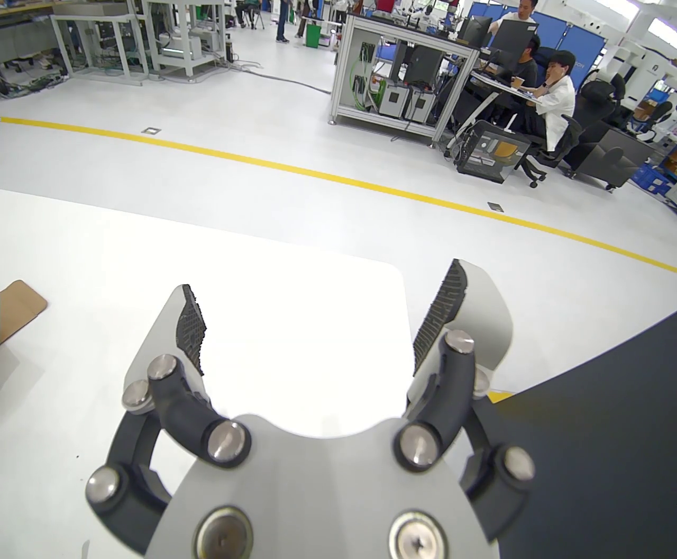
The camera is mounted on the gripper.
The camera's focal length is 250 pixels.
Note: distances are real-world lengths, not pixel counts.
How distant is the spot at pixel 493,153 from the spot at pixel 313,91?

2.4 m

What's the camera's distance to the spot at pixel 241,161?

1.9 m

For this image, determine the depth of the spot at pixel 313,91.

3.3 m

Depth to the spot at pixel 441,26, please.

2.4 m

At what distance from the camera does the spot at pixel 107,217 appear?

0.4 m

please estimate depth for the spot at pixel 493,153

2.3 m

